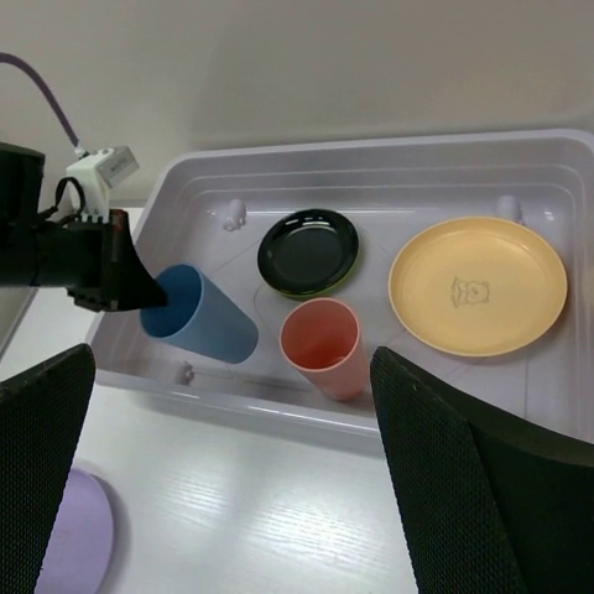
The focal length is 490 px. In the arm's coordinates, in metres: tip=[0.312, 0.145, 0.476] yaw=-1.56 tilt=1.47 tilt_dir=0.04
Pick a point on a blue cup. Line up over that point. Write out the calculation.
Blue cup: at (202, 322)
Where the gripper would land: (402, 542)
Offset right in the image: about -0.144 m
Offset up in the image: about 0.186 m
Image right, in the arm's axes = (cos(yaw), sin(yaw)) = (cos(-1.56), sin(-1.56)) = (0.011, -1.000)
Image up, in the arm's axes = (-sin(yaw), cos(yaw)) = (1.000, 0.011)
Move = offset right * image right + offset up * image up = -0.144 * (0.011, -1.000) + 0.186 * (1.000, 0.011) = (0.184, 0.146) m
Target = tip + move = (0.312, 0.145) + (0.184, 0.146) = (0.496, 0.291) m
Distance to move = sqrt(0.184^2 + 0.146^2) = 0.235 m
Lined up to begin with (within 0.02 m)? 0.235 >= 0.02, so no
